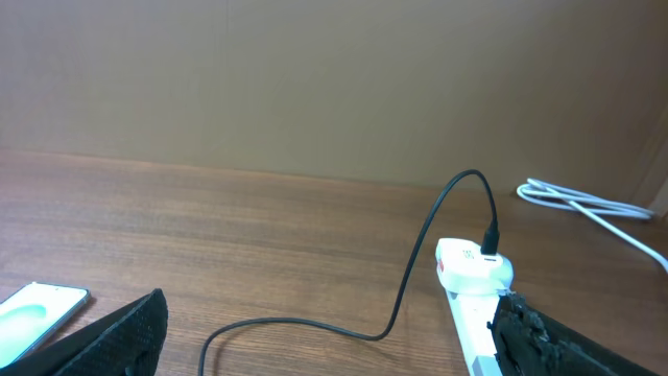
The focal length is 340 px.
The gripper is lined up with the phone once it moves 26.9 centimeters left and 15.9 centimeters down.
Along the gripper's pointing direction, the phone lies ahead of the fingertips by 15.7 centimeters.
